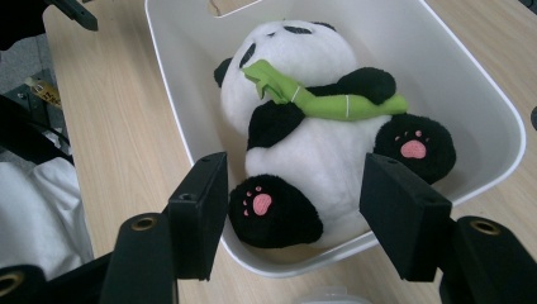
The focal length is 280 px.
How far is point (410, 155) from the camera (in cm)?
16.5
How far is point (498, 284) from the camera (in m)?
0.049
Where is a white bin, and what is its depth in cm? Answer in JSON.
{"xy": [402, 39], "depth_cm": 22.5}
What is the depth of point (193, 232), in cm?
7.0
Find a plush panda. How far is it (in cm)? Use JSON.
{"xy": [295, 199], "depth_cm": 18.1}
